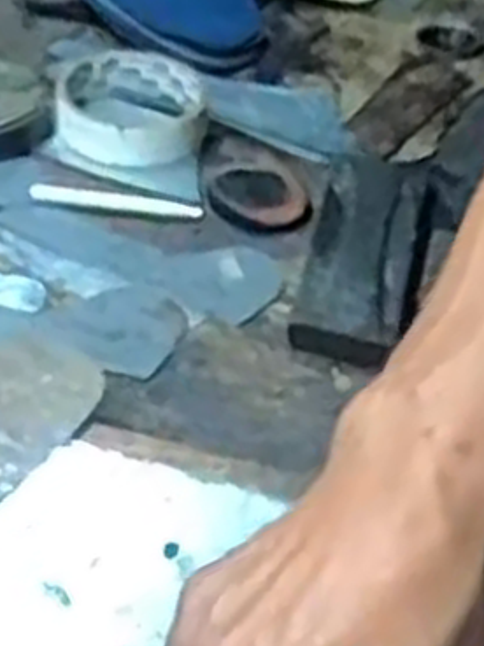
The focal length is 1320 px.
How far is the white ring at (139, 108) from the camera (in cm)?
74.5
